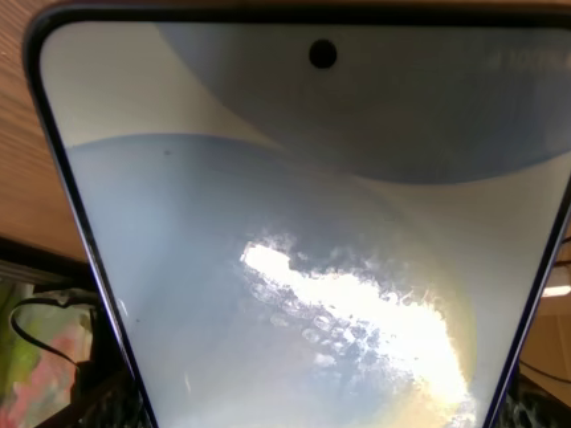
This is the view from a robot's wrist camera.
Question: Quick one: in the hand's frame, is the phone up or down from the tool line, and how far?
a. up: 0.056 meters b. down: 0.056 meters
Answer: a

